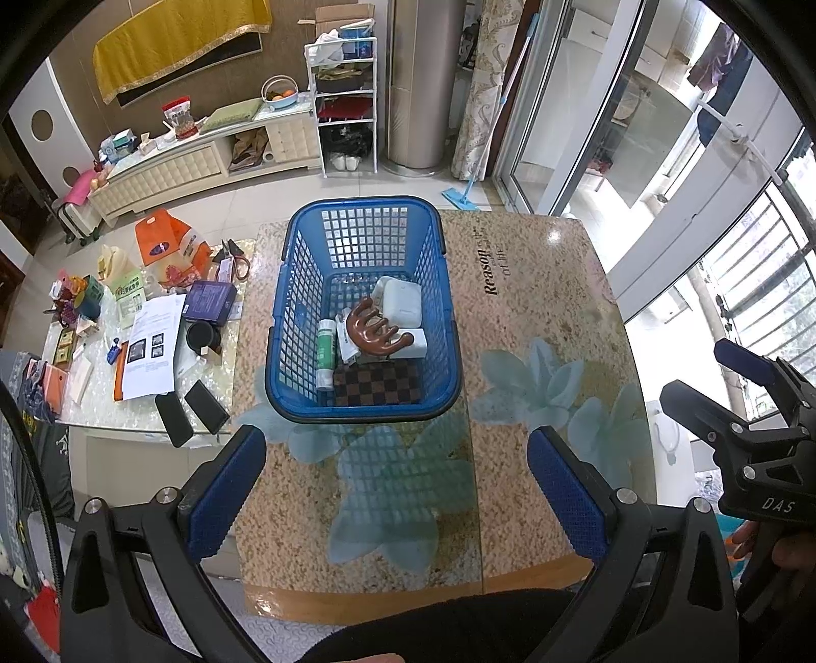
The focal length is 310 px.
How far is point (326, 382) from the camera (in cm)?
37.3
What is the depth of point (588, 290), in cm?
47.6
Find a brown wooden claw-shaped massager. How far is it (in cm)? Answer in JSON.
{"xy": [375, 329], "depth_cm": 37.7}
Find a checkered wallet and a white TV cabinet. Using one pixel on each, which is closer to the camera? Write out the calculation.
Checkered wallet: at (380, 383), depth ≈ 37.4 cm
White TV cabinet: at (203, 163), depth ≈ 132.6 cm
Comparison: 37.4 < 132.6
Closer: checkered wallet
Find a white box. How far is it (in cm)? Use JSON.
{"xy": [402, 304], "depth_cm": 39.2}
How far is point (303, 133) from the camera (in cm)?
135.0
